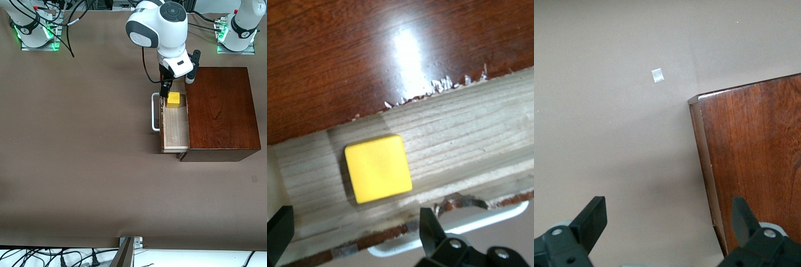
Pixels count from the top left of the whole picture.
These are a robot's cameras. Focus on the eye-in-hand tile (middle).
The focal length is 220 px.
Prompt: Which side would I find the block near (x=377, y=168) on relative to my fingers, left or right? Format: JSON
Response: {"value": "right"}

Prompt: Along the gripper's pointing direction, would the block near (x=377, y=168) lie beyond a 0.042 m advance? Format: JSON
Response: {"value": false}

